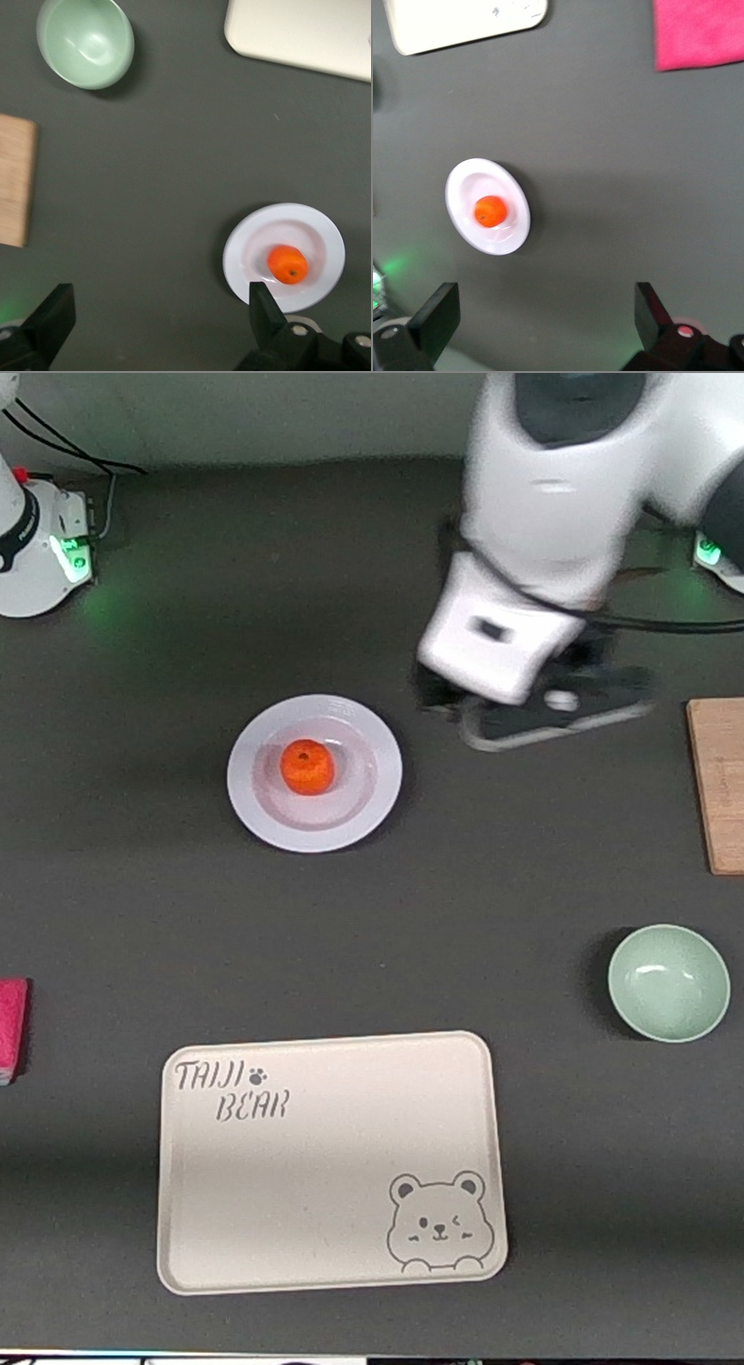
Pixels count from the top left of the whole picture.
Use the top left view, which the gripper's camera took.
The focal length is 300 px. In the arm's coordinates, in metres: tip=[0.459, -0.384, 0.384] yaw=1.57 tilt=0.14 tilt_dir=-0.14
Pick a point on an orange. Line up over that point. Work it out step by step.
Orange: at (288, 263)
Spot straight below the gripper: (179, 175)
Offset right in the picture ≈ 0.188 m
Offset up in the picture ≈ -0.152 m
Picture right, in the arm's axes = (cos(yaw), sin(yaw)) = (cos(1.57), sin(1.57)) = (0.001, 1.000)
Picture up, in the arm's axes = (-sin(yaw), cos(yaw)) = (-1.000, 0.001)
Move = offset right × picture right + offset up × picture up = 0.188 × (0.001, 1.000) + (-0.152) × (-1.000, 0.001) = (0.152, 0.188) m
Goal = tip + move = (0.459, -0.384) + (0.152, 0.188) = (0.611, -0.196) m
Distance to move = √(0.152² + 0.188²) = 0.242 m
Lined up before moving (within 0.02 m)? 0.242 ≥ 0.02, so no
